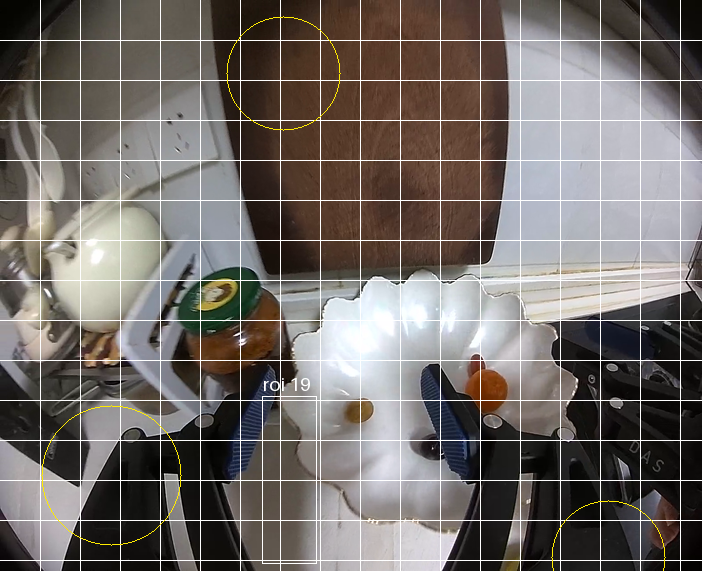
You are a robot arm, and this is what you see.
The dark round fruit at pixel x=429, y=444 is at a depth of 0.23 metres.
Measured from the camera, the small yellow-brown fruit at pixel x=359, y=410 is 0.25 metres away.
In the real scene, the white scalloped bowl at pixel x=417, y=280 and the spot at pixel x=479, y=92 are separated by 0.23 metres, point to point.
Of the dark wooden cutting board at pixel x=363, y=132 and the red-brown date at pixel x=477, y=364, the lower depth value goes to the dark wooden cutting board.
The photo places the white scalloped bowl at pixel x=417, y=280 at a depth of 0.33 metres.
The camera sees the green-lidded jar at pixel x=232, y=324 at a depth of 0.20 metres.
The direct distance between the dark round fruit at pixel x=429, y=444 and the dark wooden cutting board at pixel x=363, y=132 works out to 0.29 metres.
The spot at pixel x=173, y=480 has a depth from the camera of 0.21 metres.
